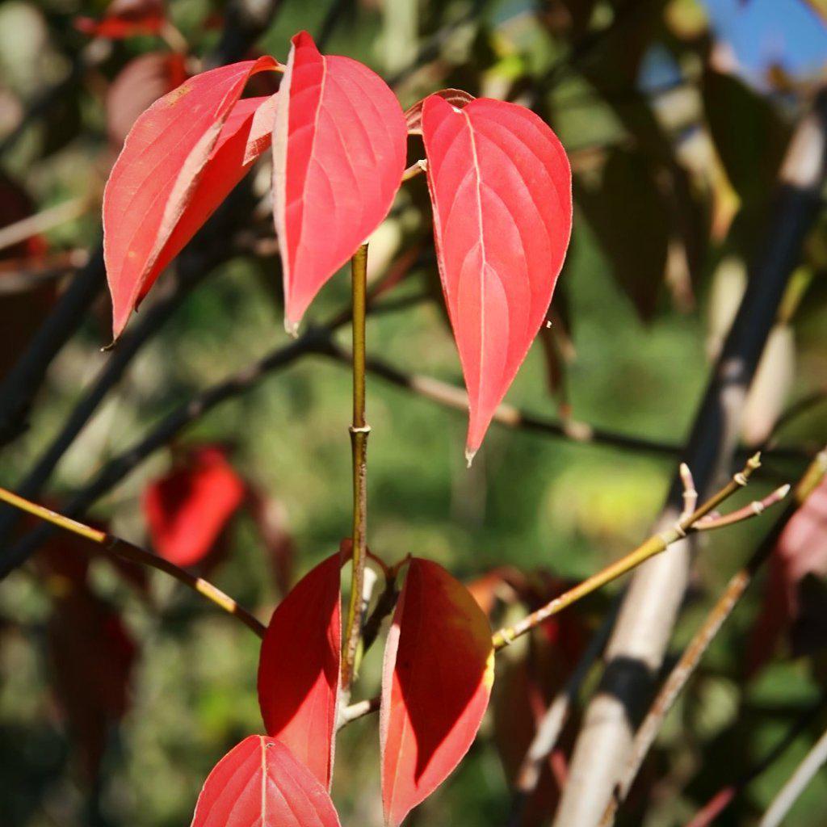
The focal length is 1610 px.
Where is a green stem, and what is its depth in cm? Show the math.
Location: (358, 472)
Edges: (348, 687), (365, 244)
Span in the image = sqrt((365 - 348)^2 + (687 - 244)^2) = 443 px
Physical span: about 10.4 cm
Distance = focal length * physical span / span in the image = 1610 * 10.4 / 443 = 37.8 cm
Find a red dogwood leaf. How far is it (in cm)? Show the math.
Location: (496, 237)
Edges: (472, 457), (493, 100)
Span in the image = sqrt((493 - 472)^2 + (457 - 100)^2) = 358 px
Physical span: about 7.9 cm
Distance = focal length * physical span / span in the image = 1610 * 7.9 / 358 = 35.5 cm
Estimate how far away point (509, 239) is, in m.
0.355
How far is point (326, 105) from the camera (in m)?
0.344
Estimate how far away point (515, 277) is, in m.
0.351
